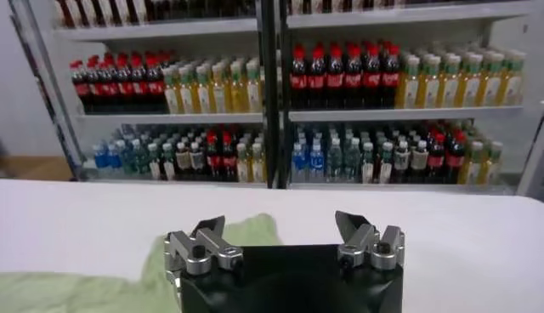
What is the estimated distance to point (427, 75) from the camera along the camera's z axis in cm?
106.9

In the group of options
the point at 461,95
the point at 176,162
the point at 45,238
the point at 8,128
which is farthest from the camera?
the point at 8,128

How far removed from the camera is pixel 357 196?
1.549 ft

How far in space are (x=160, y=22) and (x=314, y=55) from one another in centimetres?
64.1

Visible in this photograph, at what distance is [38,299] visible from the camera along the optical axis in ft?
1.054

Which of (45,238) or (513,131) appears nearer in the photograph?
(45,238)

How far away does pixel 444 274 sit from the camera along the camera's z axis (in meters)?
0.326

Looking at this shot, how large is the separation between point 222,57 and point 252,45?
0.162 metres

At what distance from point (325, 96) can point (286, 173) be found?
0.376m

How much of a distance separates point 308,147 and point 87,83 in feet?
3.374

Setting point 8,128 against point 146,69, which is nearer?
point 146,69

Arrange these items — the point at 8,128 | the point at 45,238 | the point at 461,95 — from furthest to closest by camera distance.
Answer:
1. the point at 8,128
2. the point at 461,95
3. the point at 45,238

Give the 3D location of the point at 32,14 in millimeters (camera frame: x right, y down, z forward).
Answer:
(-1543, -938, 1778)

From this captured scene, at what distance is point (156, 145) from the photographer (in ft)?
4.382

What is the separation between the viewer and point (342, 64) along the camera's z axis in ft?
3.631

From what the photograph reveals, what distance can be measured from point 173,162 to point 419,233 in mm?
1174

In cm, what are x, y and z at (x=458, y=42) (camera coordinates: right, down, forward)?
(87.8, -56.1, 132.0)

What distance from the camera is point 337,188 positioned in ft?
4.024

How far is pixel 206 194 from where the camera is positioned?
49.6cm

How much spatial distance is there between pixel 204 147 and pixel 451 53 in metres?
1.141

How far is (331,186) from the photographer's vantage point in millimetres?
1244

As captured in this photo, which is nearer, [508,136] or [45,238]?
[45,238]

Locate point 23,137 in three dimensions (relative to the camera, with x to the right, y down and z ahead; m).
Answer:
(-1.972, -0.186, 2.180)
